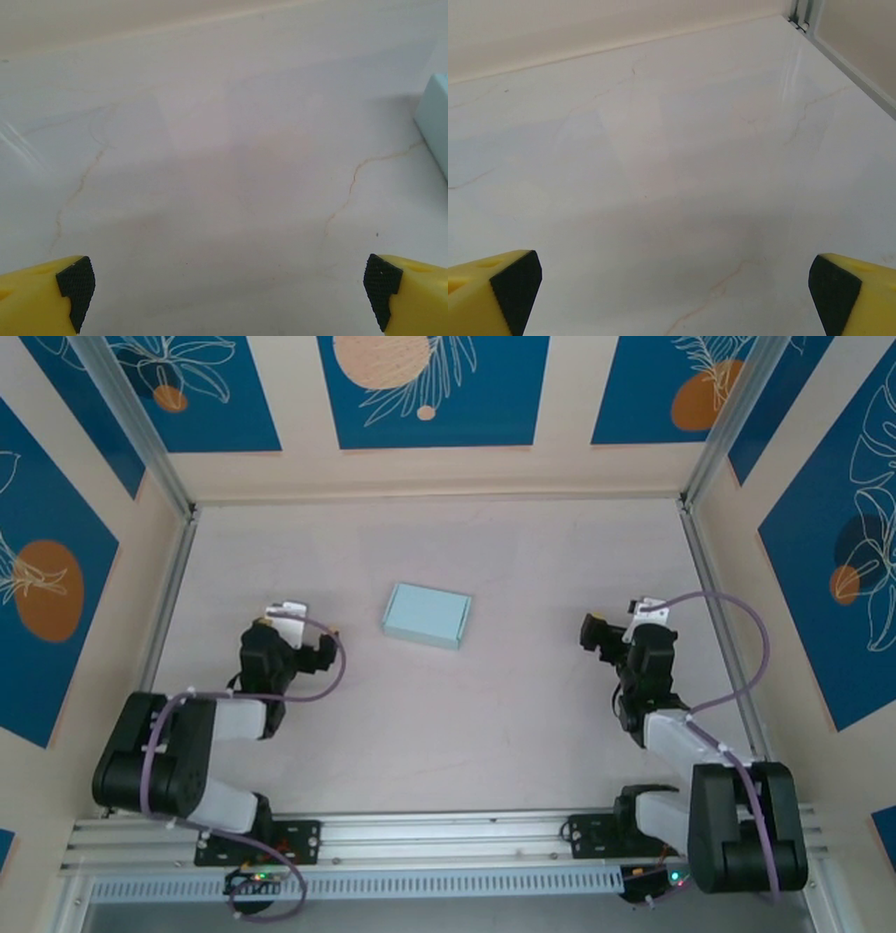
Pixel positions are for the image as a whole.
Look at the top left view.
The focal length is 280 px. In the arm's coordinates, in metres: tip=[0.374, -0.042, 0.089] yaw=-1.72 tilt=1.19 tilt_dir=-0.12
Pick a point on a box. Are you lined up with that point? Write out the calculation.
Box: at (436, 115)
Going straight down, the gripper lands at: (241, 322)
Error right in the image: about 0.147 m
Error up in the image: about 0.120 m
Image right, in the arm's axes = (cos(yaw), sin(yaw)) = (cos(-1.72), sin(-1.72)) = (-0.149, -0.989)
Image up, in the arm's axes = (-sin(yaw), cos(yaw)) = (0.989, -0.149)
Move = error right * image right + error up * image up = 0.147 * (-0.149, -0.989) + 0.120 * (0.989, -0.149) = (0.097, -0.163) m
Goal = tip + move = (0.374, -0.042) + (0.097, -0.163) = (0.471, -0.205) m
Distance to move = sqrt(0.097^2 + (-0.163)^2) = 0.190 m
Lined up (within 0.02 m)? 0.190 >= 0.02, so no
